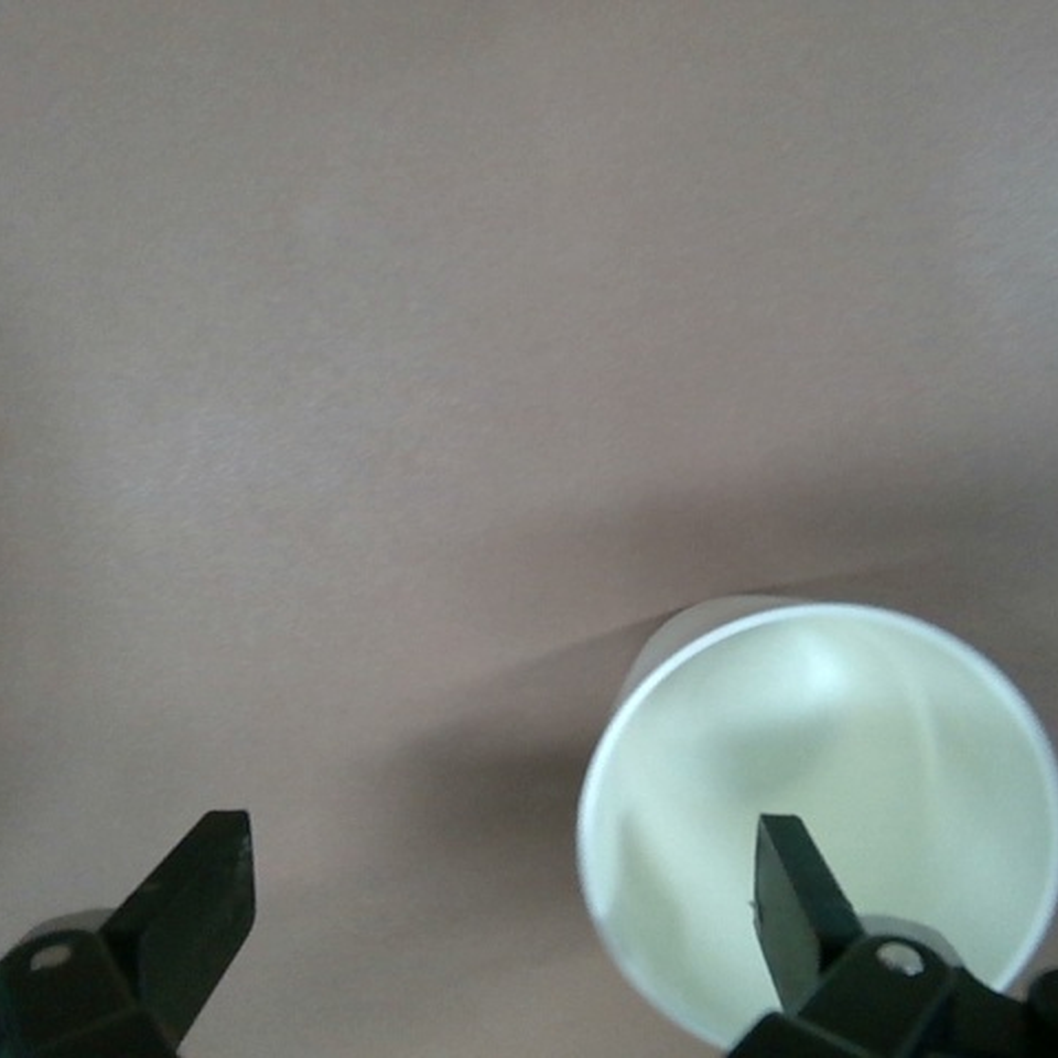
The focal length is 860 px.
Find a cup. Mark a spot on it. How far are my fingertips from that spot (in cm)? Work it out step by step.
Where the fingertips would meet: at (504, 861), depth ≈ 16.4 cm
Cup: at (851, 717), depth ≈ 21.3 cm
Ahead = object depth - fingertip depth = 21.3 - 16.4 = 4.9 cm
Right of the fingertips ≈ 8.4 cm
Down from the fingertips ≈ -1.8 cm
Distance = sqrt(ahead^2 + right^2 + down^2) = sqrt(4.9^2 + 8.4^2 + (-1.8)^2) = 9.9 cm
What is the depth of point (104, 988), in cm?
9.8
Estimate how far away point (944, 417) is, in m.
0.212
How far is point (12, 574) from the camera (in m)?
0.226
